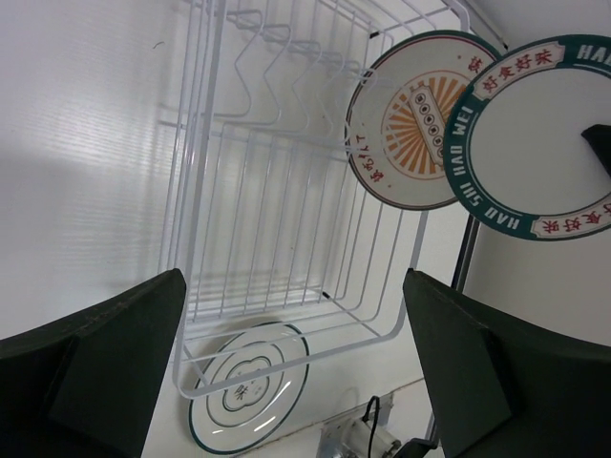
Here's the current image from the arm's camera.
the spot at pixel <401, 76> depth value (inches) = 17
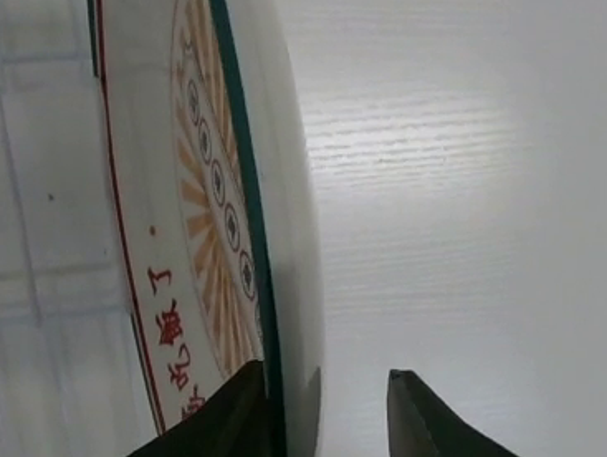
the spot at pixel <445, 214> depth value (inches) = 13
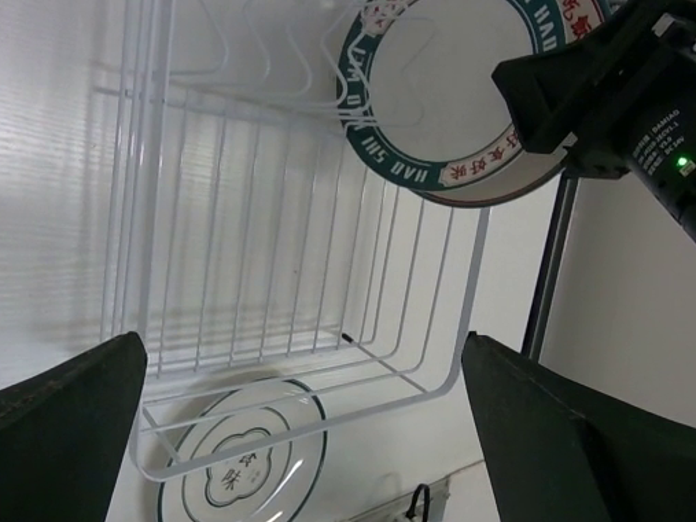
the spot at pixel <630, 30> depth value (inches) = 11
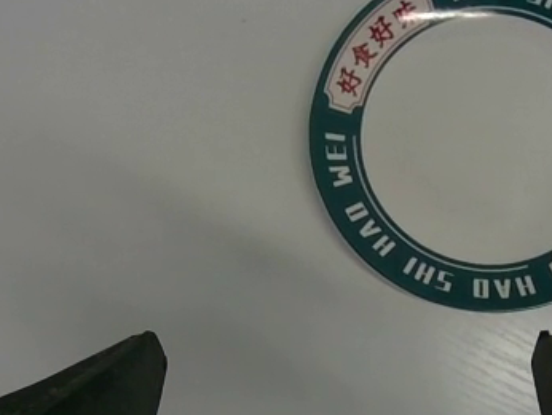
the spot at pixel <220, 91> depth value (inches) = 14
